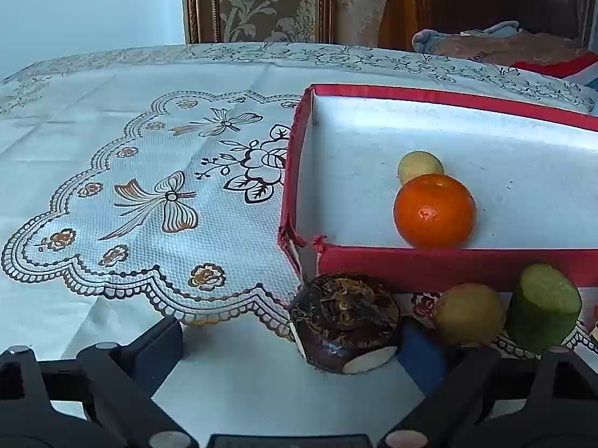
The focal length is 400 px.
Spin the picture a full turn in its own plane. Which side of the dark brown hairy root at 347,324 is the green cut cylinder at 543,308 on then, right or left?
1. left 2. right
2
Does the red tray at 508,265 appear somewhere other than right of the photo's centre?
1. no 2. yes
1
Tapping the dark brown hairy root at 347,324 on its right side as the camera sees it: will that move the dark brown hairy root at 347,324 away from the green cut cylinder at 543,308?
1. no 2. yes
2
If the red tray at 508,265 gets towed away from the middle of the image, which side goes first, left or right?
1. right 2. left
1
